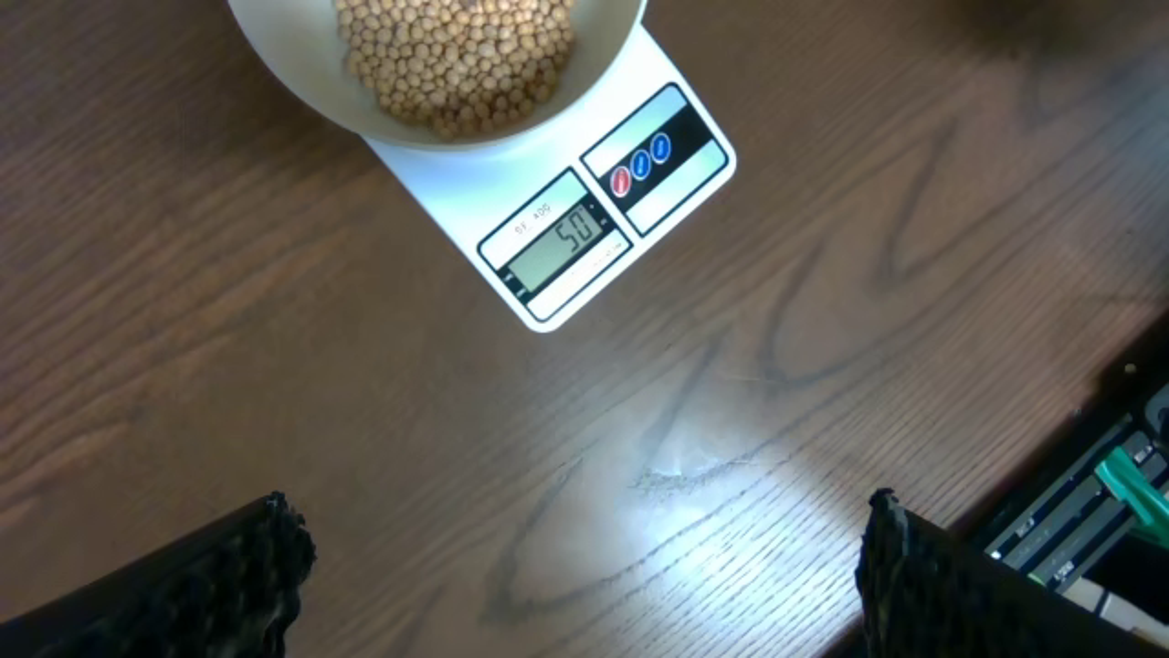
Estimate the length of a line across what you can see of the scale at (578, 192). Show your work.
Real size: about 15.2 cm
Edges: (453, 242), (667, 56)
Size in the image = sqrt((667 - 453)^2 + (242 - 56)^2) = 284 px
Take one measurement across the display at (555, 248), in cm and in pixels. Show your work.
Real size: about 5.1 cm
Edges: (519, 278), (592, 218)
Size in the image = sqrt((592 - 519)^2 + (278 - 218)^2) = 94 px
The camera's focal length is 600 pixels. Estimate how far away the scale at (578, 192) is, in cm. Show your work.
Depth = focal length * real size / size in the image = 600 * 15.2 / 284 = 32.1 cm
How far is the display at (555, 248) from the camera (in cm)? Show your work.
Depth = focal length * real size / size in the image = 600 * 5.1 / 94 = 32.6 cm
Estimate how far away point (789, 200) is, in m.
0.351
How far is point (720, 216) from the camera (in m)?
0.347
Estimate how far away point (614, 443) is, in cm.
34.5
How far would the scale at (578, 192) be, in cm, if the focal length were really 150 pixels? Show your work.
Depth = focal length * real size / size in the image = 150 * 15.2 / 284 = 8.0 cm
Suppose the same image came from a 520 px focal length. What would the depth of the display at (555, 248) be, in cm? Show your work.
Depth = focal length * real size / size in the image = 520 * 5.1 / 94 = 28.2 cm
